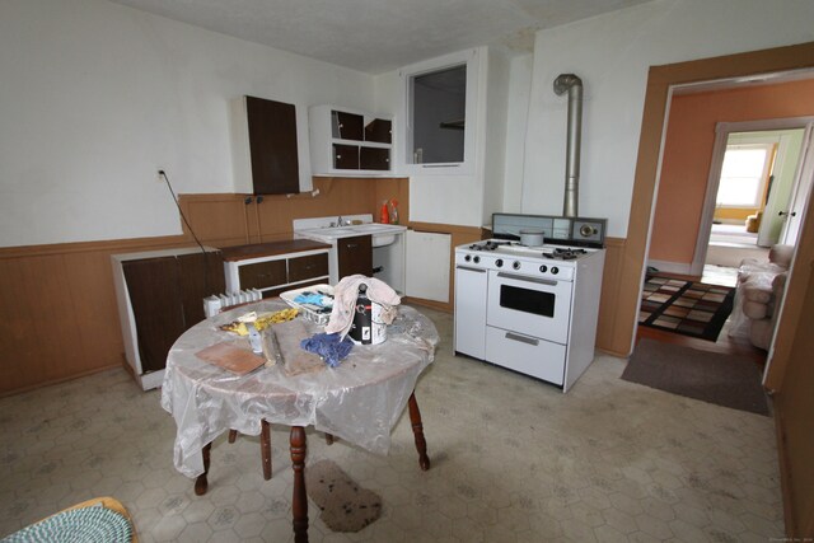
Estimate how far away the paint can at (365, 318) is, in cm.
157.2
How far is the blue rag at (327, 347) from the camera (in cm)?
148.3
